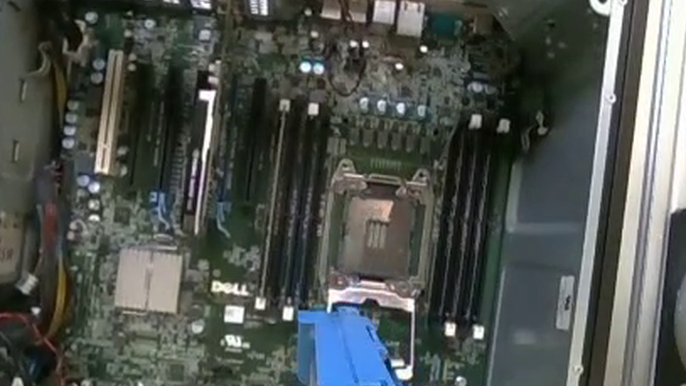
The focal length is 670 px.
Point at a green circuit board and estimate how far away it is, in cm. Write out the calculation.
Position in the image: (184, 327)
Edge pixels: (70, 192), (500, 233)
Span in pixels = √((500 - 70)² + (233 - 192)²) = 432 px
Physical span ≈ 30.6 cm
Depth = focal length · physical span / span in pixels = 670 · 30.6 / 432 = 47.5 cm
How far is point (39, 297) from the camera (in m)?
0.451
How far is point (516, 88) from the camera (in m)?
0.477
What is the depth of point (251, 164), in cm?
47.5
